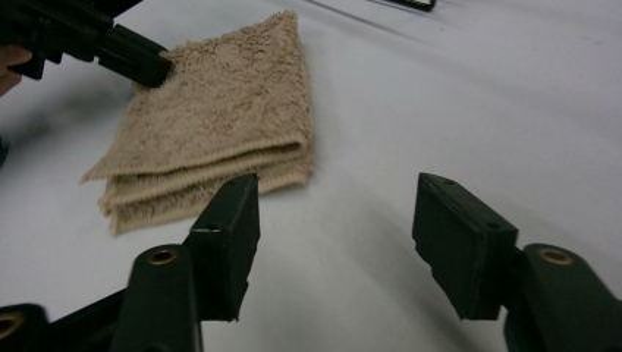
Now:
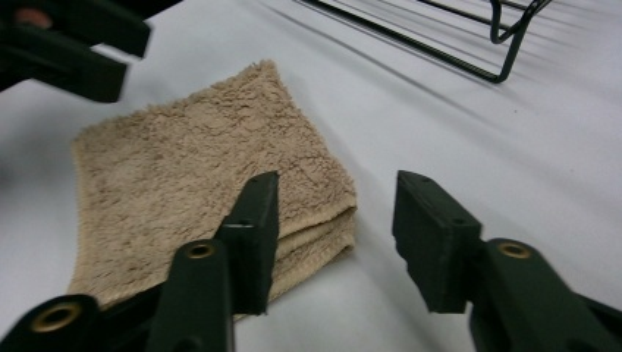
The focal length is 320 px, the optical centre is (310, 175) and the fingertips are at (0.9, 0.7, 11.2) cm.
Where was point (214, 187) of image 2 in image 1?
[212, 113]
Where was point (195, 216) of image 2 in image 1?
[192, 133]
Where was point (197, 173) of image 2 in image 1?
[204, 100]
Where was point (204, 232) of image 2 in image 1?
[194, 145]
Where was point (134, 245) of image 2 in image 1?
[146, 144]
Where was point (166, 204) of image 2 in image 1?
[176, 120]
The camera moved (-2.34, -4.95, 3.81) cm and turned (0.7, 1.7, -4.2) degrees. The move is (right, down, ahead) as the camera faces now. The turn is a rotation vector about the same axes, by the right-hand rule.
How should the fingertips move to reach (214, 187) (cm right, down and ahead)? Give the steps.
In image 1: (212, 113)
Lens distortion: small
Without the rotation = (212, 113) rotated by (-0.7, -1.7, 4.2) degrees = (206, 109)
Parallax in y = 109 - 187 = -78 px
Pixels from centre = 109 - 175 = -66 px
Depth = (focal length * move down - pixels from centre * move ahead) / parallax = (320 * (-4.95) - (-66) * 3.81) / (-78) = (-1584 - (-251.46)) / (-78) = -1332.54 / (-78) = 17.1 cm
Right of the camera = (x - centre x) * depth / focal length = (214 - 310) * 17.1 / 320 = -5.1 cm
Down from the camera = (y - centre y) * depth / focal length = (187 - 175) * 17.1 / 320 = 0.6 cm
From the fingertips = (right, down, depth) - fingertips = (-5.1, 0.6, 17.1) - (0.9, 0.7, 11.2) = (-6.0, -0.1, 5.9) cm
Is that point where the fingertips would close? no
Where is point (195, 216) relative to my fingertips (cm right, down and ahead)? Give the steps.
In image 1: (192, 133)
Lens distortion: small
Without the rotation = (192, 133) rotated by (-0.7, -1.7, 4.2) degrees = (185, 128)
Parallax in y = 128 - 216 = -88 px
Pixels from centre = 128 - 175 = -47 px
Depth = (focal length * move down - pixels from centre * move ahead) / parallax = (320 * (-4.95) - (-47) * 3.81) / (-88) = (-1584 - (-179.07)) / (-88) = -1404.93 / (-88) = 16.0 cm
Right of the camera = (x - centre x) * depth / focal length = (195 - 310) * 16.0 / 320 = -5.8 cm
Down from the camera = (y - centre y) * depth / focal length = (216 - 175) * 16.0 / 320 = 2.0 cm
From the fingertips = (right, down, depth) - fingertips = (-5.8, 2.0, 16.0) - (0.9, 0.7, 11.2) = (-6.7, 1.3, 4.8) cm
Is that point where the fingertips would close? no
